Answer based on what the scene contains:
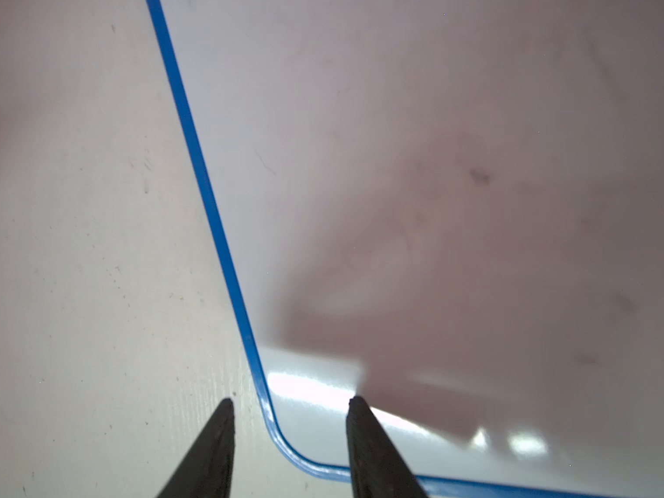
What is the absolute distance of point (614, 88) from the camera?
3.11 inches

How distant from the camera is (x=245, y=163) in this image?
10.9 cm

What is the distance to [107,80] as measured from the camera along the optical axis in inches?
4.79

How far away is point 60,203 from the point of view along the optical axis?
146mm

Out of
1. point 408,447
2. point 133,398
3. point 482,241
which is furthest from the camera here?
point 133,398

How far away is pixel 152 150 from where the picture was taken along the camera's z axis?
0.122 meters

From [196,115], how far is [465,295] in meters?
0.114

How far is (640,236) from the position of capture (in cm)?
8.3

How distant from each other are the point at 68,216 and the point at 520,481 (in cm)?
22.8

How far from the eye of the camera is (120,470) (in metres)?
0.176

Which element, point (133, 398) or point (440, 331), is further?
point (133, 398)

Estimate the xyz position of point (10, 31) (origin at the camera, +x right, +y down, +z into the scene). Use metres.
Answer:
(-0.171, -0.109, 0.134)

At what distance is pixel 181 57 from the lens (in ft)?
0.355

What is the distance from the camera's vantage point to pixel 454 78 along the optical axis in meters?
0.087

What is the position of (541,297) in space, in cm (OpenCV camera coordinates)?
(5.8, 1.3, 9.2)

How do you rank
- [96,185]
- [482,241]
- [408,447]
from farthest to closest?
[96,185] → [408,447] → [482,241]

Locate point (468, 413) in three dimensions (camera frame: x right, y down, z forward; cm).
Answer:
(4.4, 5.1, 10.5)

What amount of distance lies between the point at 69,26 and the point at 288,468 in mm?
219

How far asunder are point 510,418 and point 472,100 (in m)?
0.091

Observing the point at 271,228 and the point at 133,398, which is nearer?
the point at 271,228

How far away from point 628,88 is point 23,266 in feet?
0.948

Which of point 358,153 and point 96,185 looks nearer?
point 358,153

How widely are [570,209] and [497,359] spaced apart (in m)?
0.045
